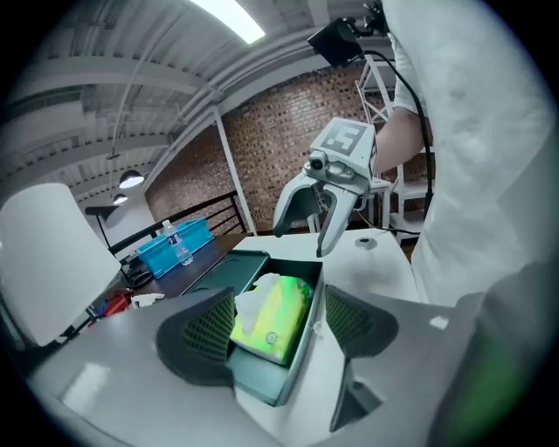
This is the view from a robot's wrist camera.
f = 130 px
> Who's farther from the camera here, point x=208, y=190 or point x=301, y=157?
That's point x=208, y=190.
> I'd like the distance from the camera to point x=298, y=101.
It's roughly 4.9 feet from the lens.
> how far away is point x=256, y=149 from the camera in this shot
I'd say 6.6 feet.
